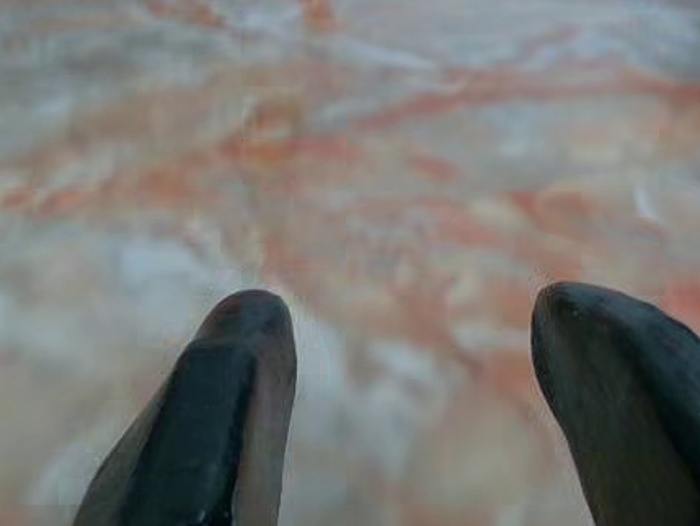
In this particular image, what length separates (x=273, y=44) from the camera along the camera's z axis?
461 mm

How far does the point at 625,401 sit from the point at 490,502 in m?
0.092

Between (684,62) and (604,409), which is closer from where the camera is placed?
(604,409)

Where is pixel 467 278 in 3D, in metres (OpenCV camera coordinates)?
(0.041, 0.006, 0.231)

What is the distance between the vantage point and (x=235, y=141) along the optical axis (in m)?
0.324

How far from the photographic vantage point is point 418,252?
9.62 inches

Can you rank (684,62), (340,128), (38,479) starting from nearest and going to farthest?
(38,479), (340,128), (684,62)

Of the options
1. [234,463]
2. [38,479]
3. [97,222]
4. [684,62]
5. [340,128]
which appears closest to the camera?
[234,463]

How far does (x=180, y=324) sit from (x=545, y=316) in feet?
0.440

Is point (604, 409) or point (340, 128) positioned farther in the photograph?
point (340, 128)

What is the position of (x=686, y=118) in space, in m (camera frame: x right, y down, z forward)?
(0.188, -0.081, 0.369)

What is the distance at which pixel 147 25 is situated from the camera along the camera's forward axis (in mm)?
496

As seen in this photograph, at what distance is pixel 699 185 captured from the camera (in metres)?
0.298

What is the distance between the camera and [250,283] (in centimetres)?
22.6

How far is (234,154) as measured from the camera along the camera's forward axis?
312mm

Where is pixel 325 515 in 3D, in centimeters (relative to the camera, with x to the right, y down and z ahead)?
(-0.6, 5.8, 15.2)

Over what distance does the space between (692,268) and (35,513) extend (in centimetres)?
22.4

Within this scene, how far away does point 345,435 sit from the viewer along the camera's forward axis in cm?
17.1

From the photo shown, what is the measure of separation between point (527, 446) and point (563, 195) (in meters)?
0.147

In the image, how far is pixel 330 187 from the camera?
0.939 ft

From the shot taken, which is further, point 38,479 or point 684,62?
point 684,62

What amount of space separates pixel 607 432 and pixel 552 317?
2.4 cm

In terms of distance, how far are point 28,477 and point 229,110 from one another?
241mm
